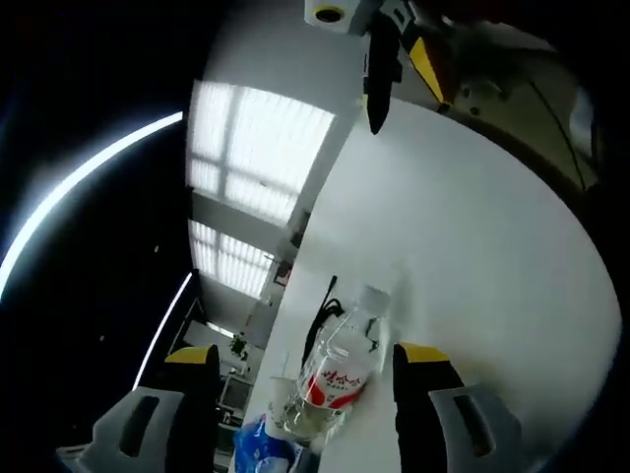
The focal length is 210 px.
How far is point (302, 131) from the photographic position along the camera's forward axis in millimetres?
1962

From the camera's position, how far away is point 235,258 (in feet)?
13.412

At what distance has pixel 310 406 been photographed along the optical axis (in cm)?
15.3

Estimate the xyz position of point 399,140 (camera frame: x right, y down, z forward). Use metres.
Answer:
(0.168, -0.208, 0.332)

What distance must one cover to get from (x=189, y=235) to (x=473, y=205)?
4.686 m

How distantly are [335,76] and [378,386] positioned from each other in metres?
2.164

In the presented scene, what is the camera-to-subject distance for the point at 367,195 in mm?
405

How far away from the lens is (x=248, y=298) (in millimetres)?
4981

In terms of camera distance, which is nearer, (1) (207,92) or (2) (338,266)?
(2) (338,266)

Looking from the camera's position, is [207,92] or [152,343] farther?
[152,343]

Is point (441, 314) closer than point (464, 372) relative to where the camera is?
No

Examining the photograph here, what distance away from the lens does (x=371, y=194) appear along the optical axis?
0.384m

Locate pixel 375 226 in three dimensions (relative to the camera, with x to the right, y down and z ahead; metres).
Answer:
(0.099, -0.036, 0.309)

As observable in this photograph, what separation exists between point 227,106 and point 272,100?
0.562 m

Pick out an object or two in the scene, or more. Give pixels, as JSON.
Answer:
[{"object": "black cable", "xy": [322, 314]}, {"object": "blue packet", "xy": [261, 448]}]

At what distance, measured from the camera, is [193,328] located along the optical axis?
5.187 metres

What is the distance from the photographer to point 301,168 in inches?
91.11

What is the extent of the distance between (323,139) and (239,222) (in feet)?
6.313
